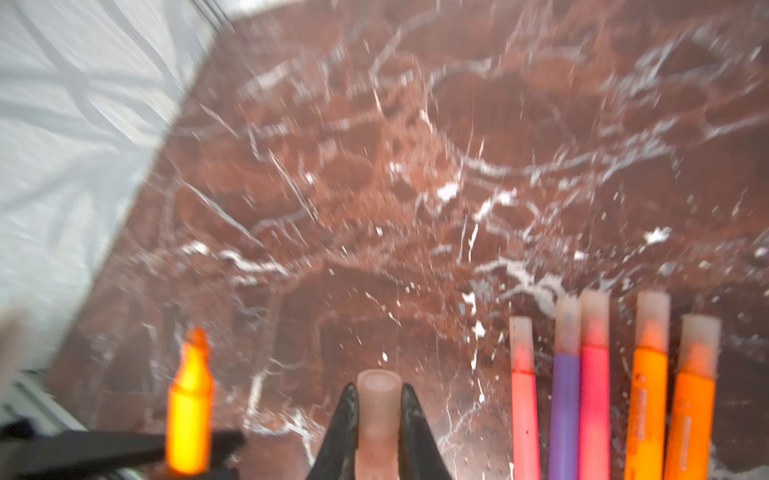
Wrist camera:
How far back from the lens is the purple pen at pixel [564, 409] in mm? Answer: I'd say 176 mm.
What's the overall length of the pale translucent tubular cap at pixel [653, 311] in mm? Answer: 35 mm or so.
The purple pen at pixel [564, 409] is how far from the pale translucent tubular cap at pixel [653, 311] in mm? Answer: Straight line: 84 mm.
